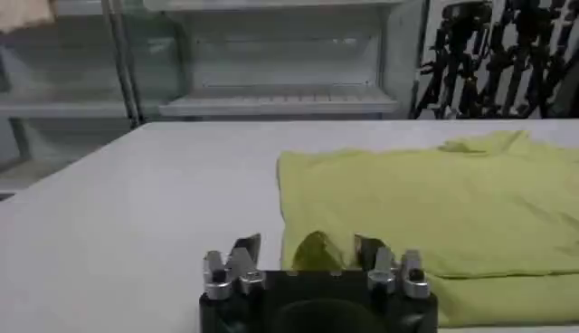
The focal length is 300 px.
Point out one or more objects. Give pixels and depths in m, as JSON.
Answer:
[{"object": "shirt", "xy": [434, 194], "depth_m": 0.362}]

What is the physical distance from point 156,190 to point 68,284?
162 millimetres

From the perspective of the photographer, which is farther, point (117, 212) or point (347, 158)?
point (347, 158)

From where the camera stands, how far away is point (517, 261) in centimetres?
25.1

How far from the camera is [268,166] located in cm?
45.8

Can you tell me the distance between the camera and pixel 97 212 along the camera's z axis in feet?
1.14

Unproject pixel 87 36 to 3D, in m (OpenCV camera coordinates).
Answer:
(-0.951, -0.626, 1.385)

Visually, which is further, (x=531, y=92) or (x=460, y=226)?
(x=531, y=92)

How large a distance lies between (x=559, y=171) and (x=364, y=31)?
1.12 m

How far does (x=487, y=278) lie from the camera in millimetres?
234

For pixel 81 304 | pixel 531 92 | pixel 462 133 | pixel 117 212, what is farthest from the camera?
pixel 531 92

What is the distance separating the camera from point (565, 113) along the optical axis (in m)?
1.29

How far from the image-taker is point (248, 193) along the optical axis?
382 mm

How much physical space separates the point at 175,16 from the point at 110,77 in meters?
0.46

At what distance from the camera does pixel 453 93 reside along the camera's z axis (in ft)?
3.79

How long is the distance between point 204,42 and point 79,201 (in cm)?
120.0

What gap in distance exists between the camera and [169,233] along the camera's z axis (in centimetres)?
30.6

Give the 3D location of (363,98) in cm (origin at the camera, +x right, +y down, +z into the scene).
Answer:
(28.5, -28.3, 116.7)
